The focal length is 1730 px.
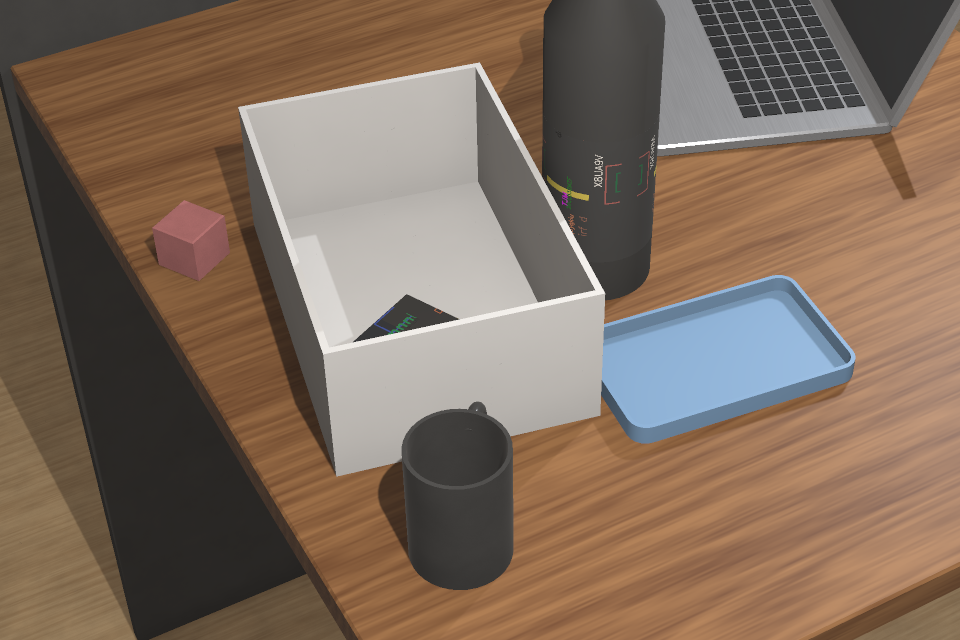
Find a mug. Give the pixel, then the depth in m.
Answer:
(459, 518), 1.110 m

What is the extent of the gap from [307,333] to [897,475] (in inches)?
16.94

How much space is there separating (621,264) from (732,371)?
12.3 cm

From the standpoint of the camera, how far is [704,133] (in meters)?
1.51

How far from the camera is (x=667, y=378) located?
51.21 inches

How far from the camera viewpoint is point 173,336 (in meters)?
1.35

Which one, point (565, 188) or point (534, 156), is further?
point (534, 156)

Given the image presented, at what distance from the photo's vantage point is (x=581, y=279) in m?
1.23

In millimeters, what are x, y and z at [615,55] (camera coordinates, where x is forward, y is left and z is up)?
(1218, -95, 186)

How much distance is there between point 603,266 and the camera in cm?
134.8

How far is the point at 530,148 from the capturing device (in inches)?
59.97

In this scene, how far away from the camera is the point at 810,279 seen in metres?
1.39

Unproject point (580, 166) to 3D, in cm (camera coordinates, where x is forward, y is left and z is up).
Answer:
(128.7, -7.5, 11.4)

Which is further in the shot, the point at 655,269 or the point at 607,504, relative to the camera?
the point at 655,269

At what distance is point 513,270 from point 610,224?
0.11m

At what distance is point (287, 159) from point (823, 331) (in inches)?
17.75

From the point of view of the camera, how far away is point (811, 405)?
1281mm

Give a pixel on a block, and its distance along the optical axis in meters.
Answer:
(191, 240), 1.372 meters

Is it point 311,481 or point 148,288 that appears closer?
point 311,481
